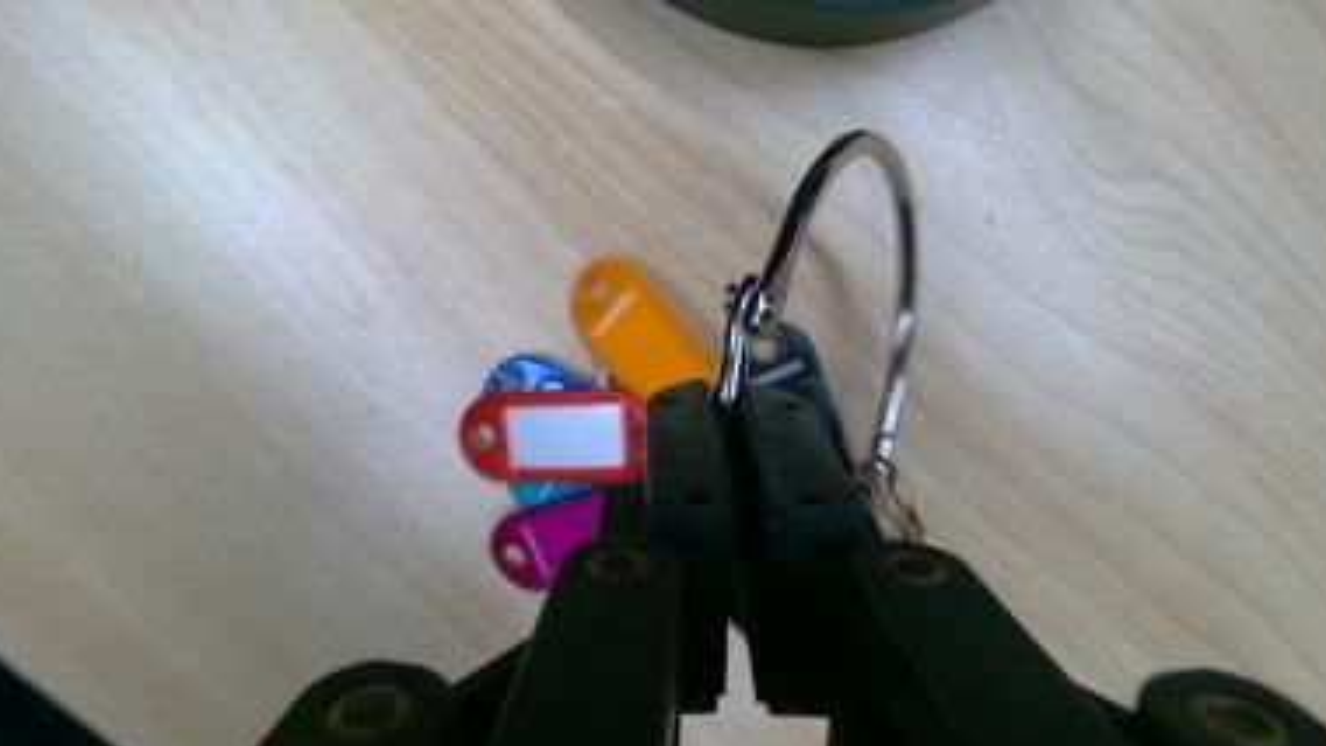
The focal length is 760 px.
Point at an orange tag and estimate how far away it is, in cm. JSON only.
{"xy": [631, 330], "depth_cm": 17.3}
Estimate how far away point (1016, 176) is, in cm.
17.5
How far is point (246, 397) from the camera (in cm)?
18.2
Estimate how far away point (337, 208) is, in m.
0.173
